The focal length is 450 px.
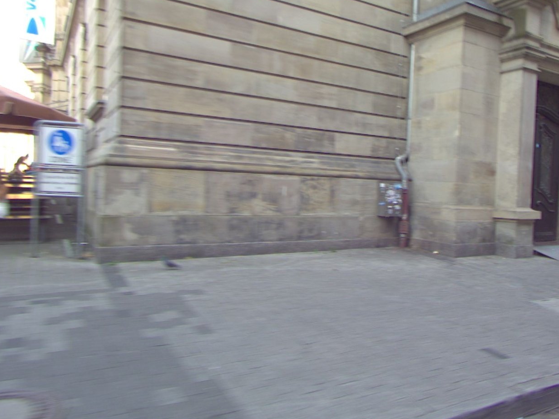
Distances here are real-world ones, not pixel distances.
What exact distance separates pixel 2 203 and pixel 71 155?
6.55 feet

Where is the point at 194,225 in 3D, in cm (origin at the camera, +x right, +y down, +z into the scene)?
(-147, 26, 782)

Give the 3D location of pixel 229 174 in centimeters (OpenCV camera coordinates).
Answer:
(-91, -62, 809)

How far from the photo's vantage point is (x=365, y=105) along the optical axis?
9.78 metres

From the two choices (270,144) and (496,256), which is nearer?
(270,144)

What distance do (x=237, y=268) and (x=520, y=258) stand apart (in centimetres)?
599

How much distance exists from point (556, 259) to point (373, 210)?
3.94m

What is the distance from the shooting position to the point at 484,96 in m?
9.41

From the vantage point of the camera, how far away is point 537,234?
1119 cm

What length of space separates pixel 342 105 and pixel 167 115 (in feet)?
12.3

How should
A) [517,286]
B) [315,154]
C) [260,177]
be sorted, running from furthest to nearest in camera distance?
[315,154]
[260,177]
[517,286]

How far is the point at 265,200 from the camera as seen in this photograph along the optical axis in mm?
8450

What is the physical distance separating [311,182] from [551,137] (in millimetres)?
6998

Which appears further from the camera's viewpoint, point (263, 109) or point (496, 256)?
point (496, 256)

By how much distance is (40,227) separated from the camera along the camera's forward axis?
8184mm

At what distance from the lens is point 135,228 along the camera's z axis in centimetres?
735

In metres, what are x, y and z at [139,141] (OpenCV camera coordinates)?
(-2.33, -1.09, 7.50)

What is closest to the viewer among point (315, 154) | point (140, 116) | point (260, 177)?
point (140, 116)

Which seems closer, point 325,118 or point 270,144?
point 270,144

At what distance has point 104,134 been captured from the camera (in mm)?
8400

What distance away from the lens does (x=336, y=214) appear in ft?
30.4

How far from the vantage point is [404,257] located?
8.78m

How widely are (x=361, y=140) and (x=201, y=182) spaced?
152 inches
